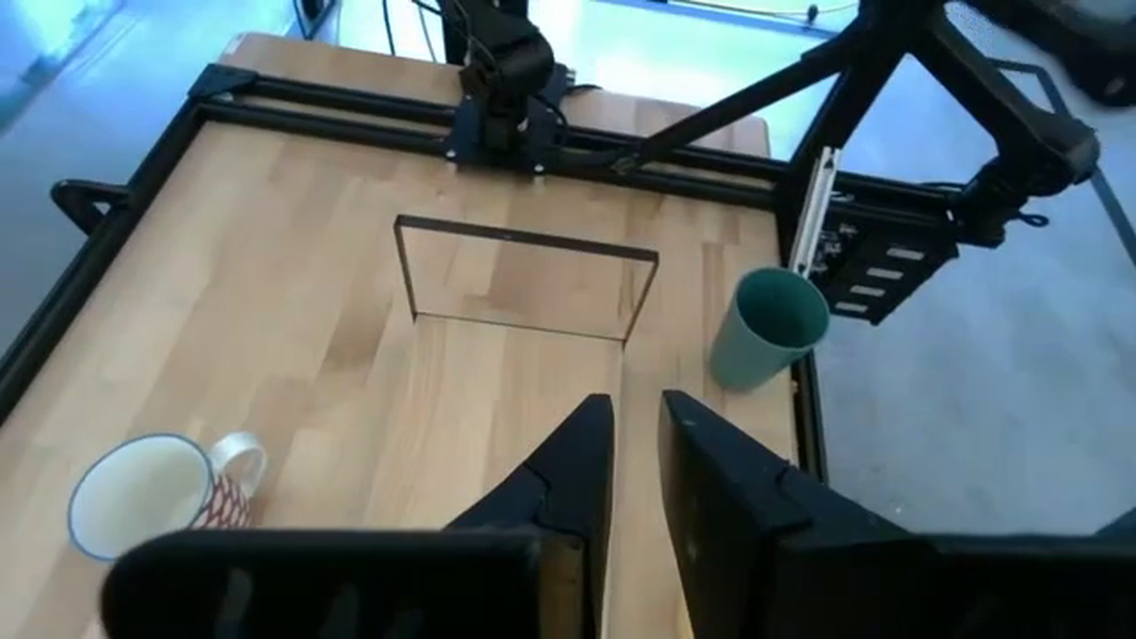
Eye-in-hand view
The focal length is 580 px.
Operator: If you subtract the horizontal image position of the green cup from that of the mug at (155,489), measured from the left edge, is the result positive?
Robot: no
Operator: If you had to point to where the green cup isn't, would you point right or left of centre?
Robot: left
